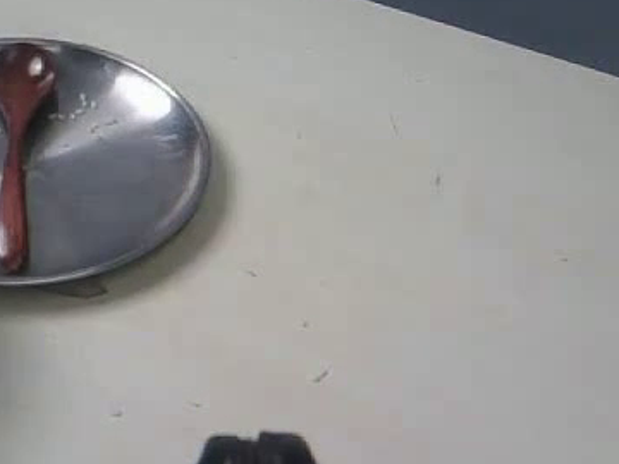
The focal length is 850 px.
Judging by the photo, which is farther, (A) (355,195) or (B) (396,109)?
(B) (396,109)

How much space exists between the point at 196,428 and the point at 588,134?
1.129 feet

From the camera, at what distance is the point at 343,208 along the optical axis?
0.483m

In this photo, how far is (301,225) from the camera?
468 mm

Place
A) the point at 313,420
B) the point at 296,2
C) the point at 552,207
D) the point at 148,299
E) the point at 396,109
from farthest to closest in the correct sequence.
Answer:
the point at 296,2 → the point at 396,109 → the point at 552,207 → the point at 148,299 → the point at 313,420

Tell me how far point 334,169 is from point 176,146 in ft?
0.310

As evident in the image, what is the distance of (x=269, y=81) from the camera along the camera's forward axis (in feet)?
1.833

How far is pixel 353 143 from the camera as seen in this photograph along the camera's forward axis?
0.527 m

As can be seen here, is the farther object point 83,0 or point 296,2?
point 296,2

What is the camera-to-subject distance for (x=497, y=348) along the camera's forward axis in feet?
1.406

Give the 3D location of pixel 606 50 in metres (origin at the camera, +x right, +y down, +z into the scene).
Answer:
(0.211, -0.129, 0.630)

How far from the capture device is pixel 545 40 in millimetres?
639

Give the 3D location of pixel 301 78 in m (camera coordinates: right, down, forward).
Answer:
(-0.005, -0.102, 0.568)

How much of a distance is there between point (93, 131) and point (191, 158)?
0.064m

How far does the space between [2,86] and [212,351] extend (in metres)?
0.213

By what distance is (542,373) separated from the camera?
0.422 m

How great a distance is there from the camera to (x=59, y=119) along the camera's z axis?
0.493m

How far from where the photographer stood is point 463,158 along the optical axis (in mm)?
534

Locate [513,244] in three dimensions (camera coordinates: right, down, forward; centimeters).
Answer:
(11.4, 0.8, 48.5)

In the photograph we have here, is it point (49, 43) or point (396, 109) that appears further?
point (396, 109)

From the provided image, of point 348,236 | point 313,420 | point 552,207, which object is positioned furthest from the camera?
point 552,207

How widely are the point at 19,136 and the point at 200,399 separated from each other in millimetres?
192

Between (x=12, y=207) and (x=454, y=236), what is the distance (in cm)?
24.0
